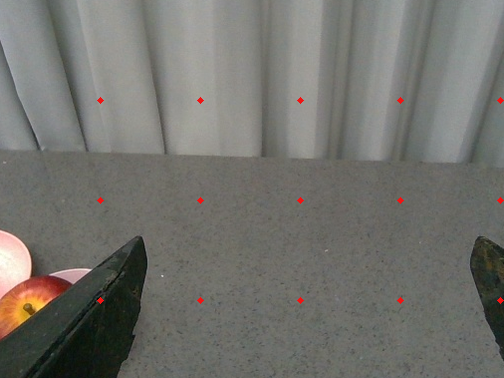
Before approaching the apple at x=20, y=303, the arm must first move two hundred thirteen millimetres left and one hundred ninety-seven millimetres down.
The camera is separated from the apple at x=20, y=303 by three hundred twenty-four millimetres.
